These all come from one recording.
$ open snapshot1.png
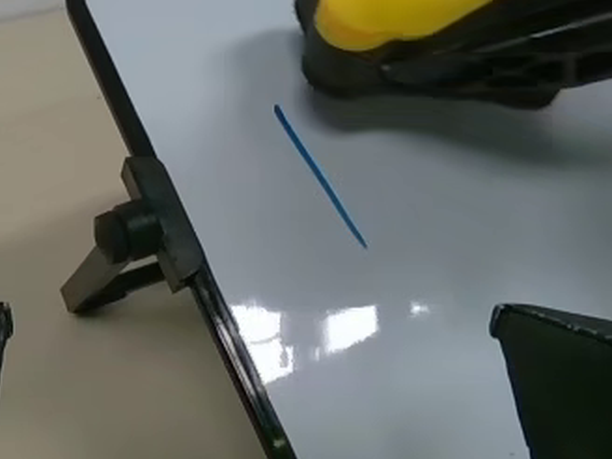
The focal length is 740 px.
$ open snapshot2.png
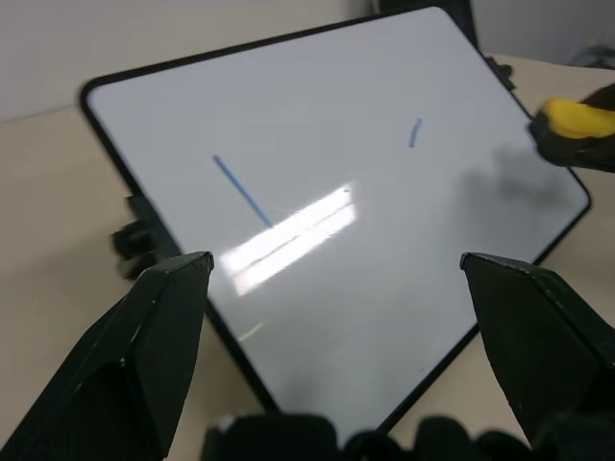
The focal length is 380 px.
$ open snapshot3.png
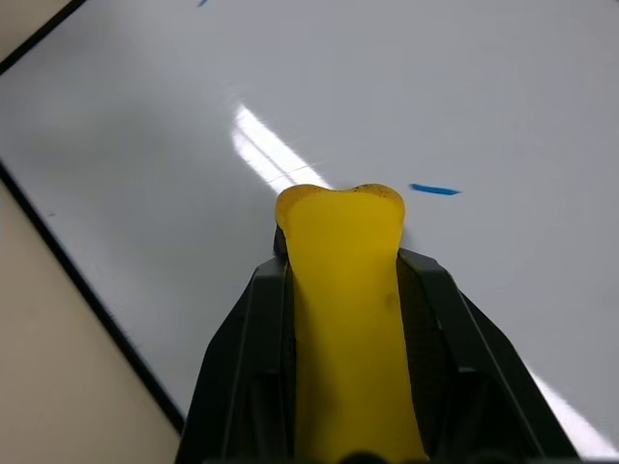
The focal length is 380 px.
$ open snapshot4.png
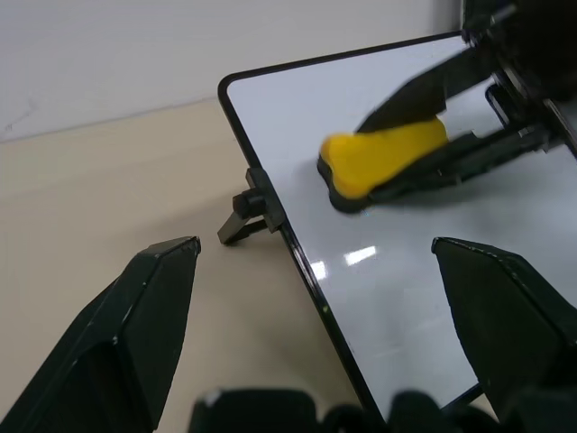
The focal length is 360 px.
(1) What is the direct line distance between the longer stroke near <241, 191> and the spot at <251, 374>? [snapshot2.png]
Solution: 0.081 metres
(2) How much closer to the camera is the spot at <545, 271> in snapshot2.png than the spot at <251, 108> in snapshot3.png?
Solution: 0.070 metres
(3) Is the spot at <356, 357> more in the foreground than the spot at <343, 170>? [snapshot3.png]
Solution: Yes
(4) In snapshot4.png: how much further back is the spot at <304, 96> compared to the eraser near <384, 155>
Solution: 0.046 metres
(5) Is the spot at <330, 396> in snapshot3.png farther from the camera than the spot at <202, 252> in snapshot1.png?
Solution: No
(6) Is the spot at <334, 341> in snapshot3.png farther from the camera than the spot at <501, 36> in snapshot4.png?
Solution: No
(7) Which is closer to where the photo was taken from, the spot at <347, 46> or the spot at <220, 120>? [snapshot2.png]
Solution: The spot at <220, 120>
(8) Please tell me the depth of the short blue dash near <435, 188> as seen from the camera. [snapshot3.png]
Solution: 0.133 metres
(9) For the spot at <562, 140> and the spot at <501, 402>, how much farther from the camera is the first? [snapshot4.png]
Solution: 0.067 metres
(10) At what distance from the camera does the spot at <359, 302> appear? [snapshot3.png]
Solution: 0.089 metres
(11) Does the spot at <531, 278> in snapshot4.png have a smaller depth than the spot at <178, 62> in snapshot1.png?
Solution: Yes
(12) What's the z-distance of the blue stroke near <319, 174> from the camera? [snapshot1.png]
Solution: 0.199 metres
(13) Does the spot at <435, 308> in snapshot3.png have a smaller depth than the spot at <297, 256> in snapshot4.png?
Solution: Yes
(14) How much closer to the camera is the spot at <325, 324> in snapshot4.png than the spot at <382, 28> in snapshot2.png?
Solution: 0.105 metres
